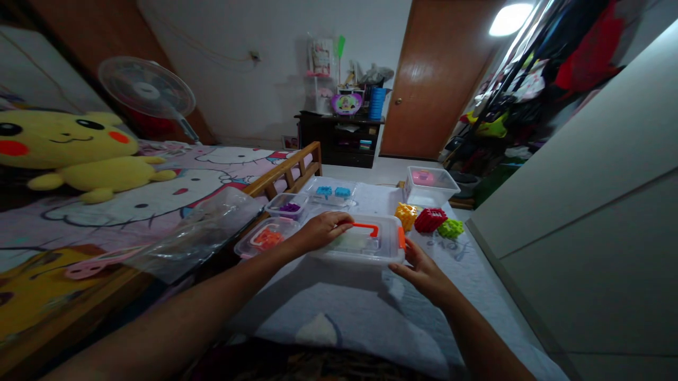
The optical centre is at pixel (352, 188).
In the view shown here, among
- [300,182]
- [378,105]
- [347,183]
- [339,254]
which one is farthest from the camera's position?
[378,105]

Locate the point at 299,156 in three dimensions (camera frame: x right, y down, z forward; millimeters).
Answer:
(-268, -212, 826)

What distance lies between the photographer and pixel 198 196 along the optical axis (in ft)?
2.365

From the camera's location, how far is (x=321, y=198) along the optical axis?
1.931 feet

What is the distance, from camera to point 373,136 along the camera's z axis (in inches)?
68.90

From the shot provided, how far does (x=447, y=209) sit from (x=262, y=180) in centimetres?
71.2

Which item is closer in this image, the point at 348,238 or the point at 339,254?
the point at 339,254

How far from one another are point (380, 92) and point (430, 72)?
2.117 feet

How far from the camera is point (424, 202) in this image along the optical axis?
24.97 inches

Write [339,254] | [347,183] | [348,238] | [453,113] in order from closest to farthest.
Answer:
[339,254] → [348,238] → [347,183] → [453,113]

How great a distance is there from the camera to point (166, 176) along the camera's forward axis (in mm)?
823

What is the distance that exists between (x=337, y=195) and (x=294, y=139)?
7.451ft

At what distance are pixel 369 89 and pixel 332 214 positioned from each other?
6.632 ft

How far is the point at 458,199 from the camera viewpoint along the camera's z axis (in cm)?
151.7

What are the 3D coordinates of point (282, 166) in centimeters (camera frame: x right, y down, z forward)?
(-31.0, -12.4, 72.1)

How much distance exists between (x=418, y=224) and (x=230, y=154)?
129.9 cm

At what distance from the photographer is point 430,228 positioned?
48.9 cm

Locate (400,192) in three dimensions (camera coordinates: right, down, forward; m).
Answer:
(0.205, 0.028, 0.705)

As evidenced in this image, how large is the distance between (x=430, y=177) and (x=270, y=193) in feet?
3.914

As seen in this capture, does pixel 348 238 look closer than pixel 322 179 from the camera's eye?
Yes

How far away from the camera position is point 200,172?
91.6 centimetres

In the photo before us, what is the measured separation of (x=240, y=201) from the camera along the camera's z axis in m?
0.476

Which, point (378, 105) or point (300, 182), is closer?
point (300, 182)
